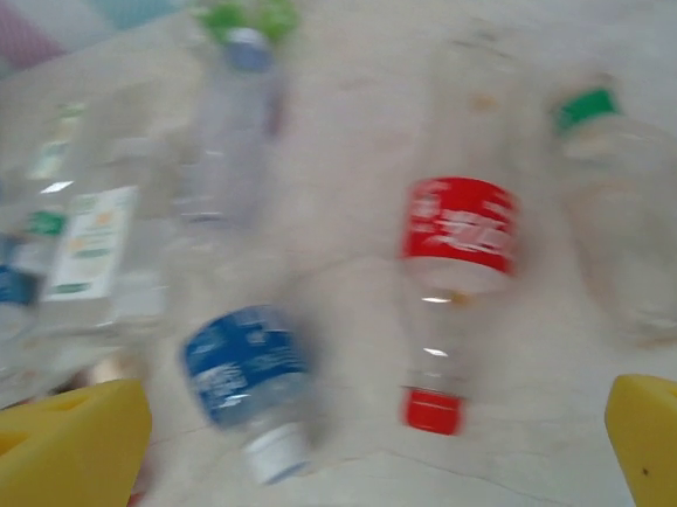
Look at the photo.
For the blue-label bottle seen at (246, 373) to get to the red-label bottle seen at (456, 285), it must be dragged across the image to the right.
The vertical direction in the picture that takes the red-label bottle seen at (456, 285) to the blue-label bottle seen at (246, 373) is down.
